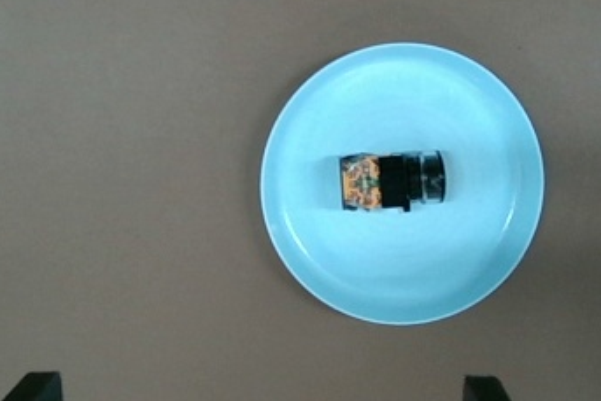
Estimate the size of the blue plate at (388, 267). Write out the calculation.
Real size ≈ 18.5 cm
Opposite edges: (261, 183), (542, 183)
Apparent size = 542 - 261 = 281 px
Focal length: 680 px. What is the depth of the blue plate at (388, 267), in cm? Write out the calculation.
Distance from the camera = focal length · real size / apparent size = 680 · 18.5 / 281 = 44.8 cm
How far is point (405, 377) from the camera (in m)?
0.474
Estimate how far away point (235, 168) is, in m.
0.462
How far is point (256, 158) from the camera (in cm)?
46.2
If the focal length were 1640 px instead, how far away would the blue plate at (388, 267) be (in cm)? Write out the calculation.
Distance from the camera = focal length · real size / apparent size = 1640 · 18.5 / 281 = 108.0 cm
